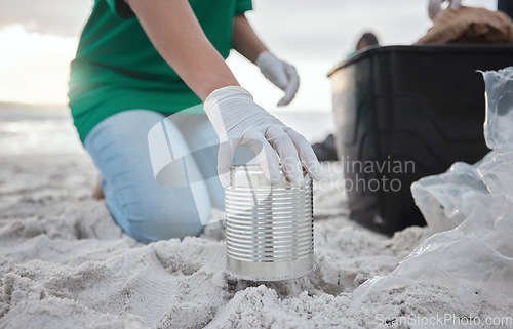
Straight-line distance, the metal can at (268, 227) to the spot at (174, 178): 363 millimetres.
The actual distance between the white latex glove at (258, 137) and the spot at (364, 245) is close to 268 millimetres.
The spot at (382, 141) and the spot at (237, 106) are 316 millimetres apart.
